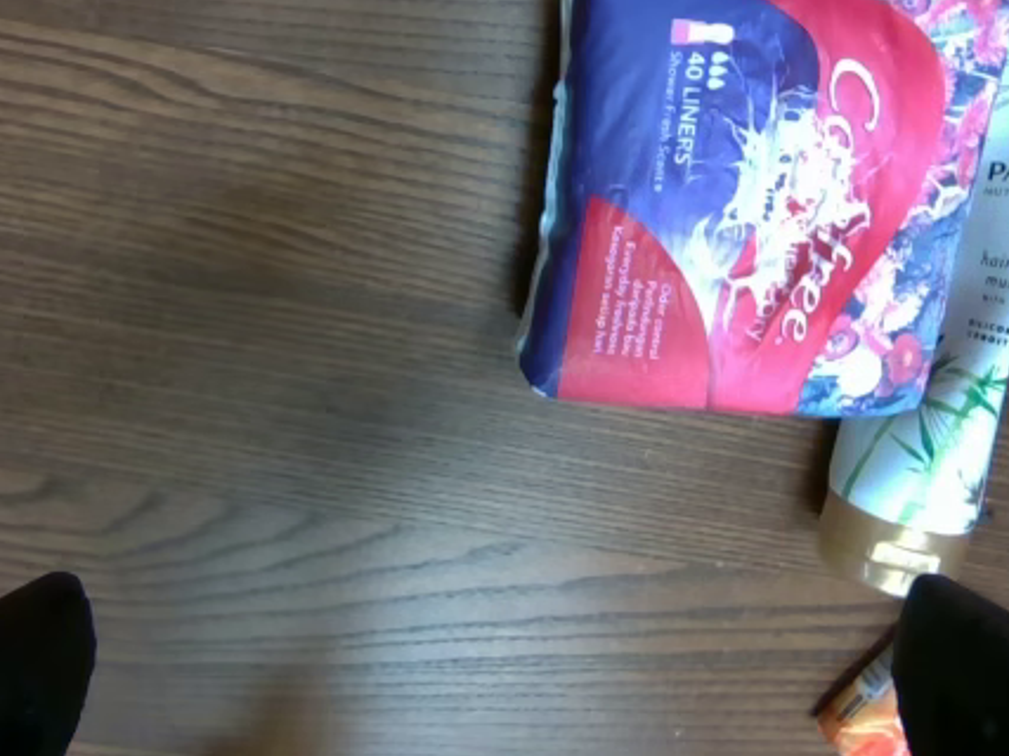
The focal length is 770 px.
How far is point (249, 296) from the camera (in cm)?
27.7
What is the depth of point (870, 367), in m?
0.23
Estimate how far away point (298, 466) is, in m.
0.29
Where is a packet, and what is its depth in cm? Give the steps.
Pixel: (778, 86)
Edge pixels: (551, 159), (964, 211)
Size in pixels = √((964 - 551)² + (211 - 159)²) = 416 px
Real size ≈ 12.0 cm
Depth = focal length · real size / size in pixels = 770 · 12.0 / 416 = 22.2 cm
